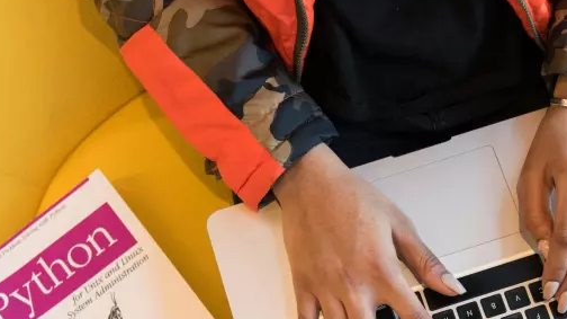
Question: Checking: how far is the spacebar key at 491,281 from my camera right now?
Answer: It's about 80.2 cm away.

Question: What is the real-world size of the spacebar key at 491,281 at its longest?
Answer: close to 9.3 cm

